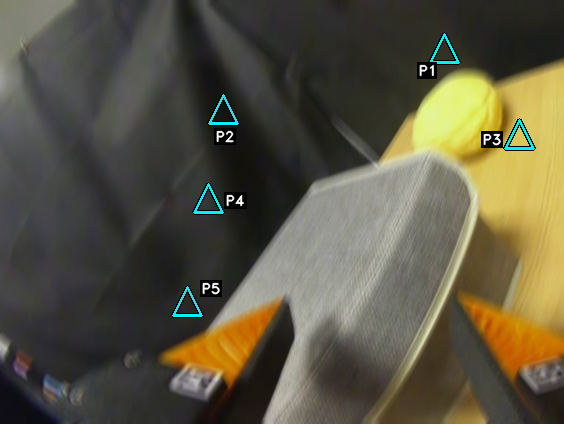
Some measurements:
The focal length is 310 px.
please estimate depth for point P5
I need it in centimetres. 94.1
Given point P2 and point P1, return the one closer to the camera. point P1
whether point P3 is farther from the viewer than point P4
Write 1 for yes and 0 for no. 0
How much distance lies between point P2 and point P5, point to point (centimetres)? 70.6
